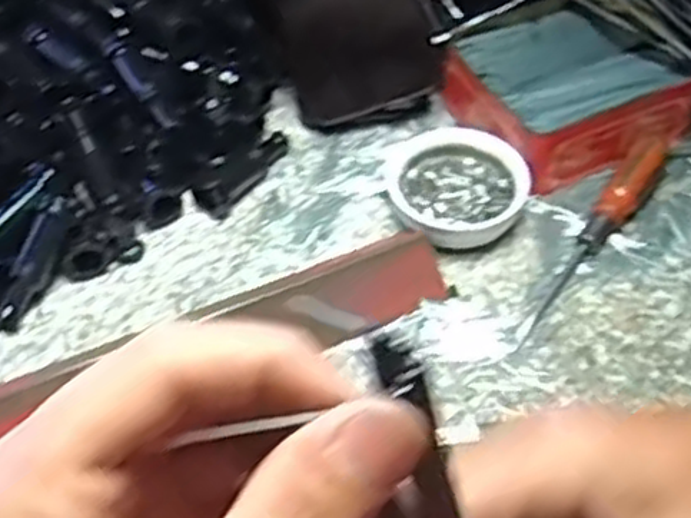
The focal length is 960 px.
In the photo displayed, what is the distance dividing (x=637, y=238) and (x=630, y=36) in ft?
0.412

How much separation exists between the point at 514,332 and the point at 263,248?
14.0cm

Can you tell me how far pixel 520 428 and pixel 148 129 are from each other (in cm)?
32.8

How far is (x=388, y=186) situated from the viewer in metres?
0.522

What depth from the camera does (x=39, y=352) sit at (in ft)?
1.557

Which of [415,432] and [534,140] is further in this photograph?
[534,140]

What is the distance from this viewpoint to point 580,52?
1.876ft

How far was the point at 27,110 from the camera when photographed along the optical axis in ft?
1.714

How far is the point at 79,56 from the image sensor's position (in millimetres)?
523

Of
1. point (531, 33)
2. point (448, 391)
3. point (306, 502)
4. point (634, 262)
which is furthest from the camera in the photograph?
point (531, 33)

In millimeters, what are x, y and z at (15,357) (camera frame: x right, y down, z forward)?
(-163, 48, 473)

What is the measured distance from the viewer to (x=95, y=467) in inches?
6.56

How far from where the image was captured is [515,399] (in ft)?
1.496

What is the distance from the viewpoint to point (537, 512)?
249 mm

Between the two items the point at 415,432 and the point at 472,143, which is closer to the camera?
the point at 415,432

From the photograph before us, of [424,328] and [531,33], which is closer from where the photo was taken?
[424,328]

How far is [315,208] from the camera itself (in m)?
0.536

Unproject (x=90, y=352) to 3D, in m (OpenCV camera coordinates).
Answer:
(-0.127, 0.047, 0.476)

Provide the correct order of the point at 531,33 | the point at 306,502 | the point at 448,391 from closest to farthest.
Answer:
the point at 306,502 → the point at 448,391 → the point at 531,33

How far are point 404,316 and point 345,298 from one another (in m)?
0.032

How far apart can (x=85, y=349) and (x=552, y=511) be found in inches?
11.57

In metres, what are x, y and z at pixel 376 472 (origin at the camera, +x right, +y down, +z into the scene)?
(0.006, 0.037, 0.168)

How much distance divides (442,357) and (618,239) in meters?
0.127
